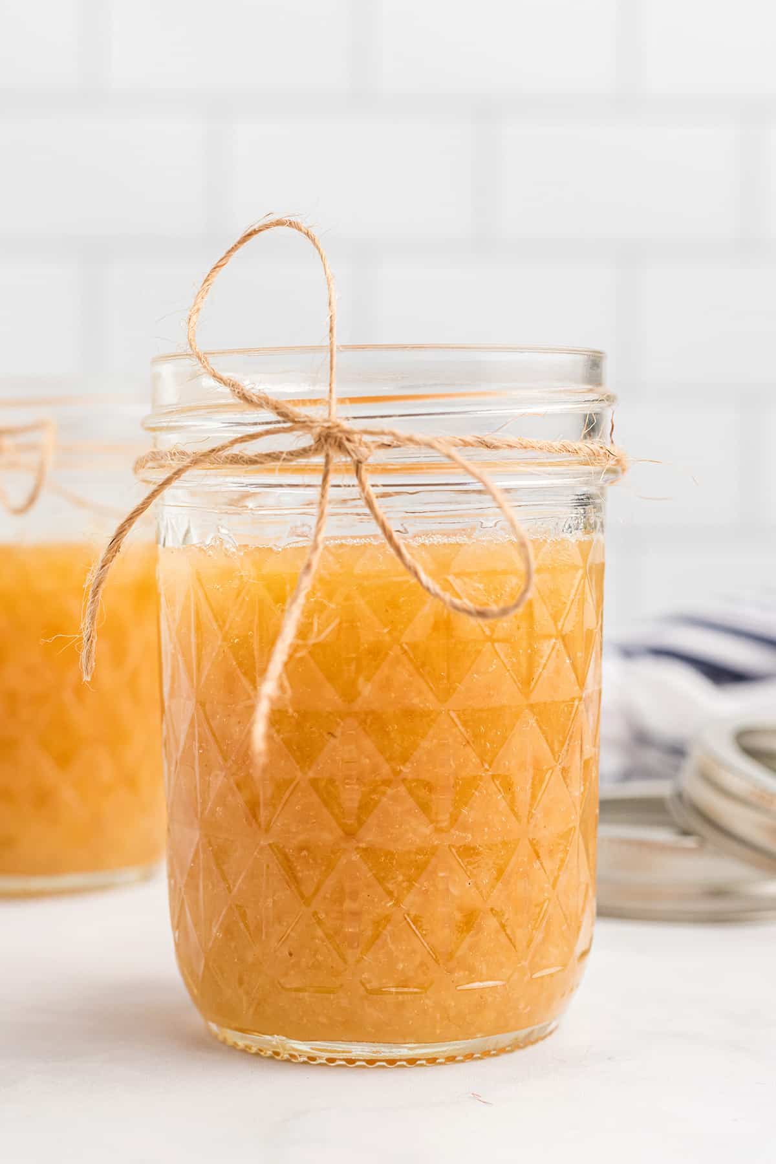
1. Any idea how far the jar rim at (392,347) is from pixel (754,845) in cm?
The segment joining the jar rim at (392,347) and pixel (754,845) has a length of 12.9 cm.
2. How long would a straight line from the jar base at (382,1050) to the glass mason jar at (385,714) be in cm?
From the jar base at (382,1050) to the glass mason jar at (385,714) it is 4.8 cm.
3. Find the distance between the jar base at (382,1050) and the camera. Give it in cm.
The picture puts the jar base at (382,1050) at a depth of 30.9 cm.
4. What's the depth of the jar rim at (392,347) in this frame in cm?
The jar rim at (392,347) lies at roughly 30.9 cm from the camera.
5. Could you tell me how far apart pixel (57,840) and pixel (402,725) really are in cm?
As the crow flies, pixel (57,840) to pixel (402,725) is 12.8 cm.
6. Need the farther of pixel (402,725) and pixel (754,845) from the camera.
Of the pair pixel (402,725) and pixel (754,845), the one farther out is pixel (754,845).
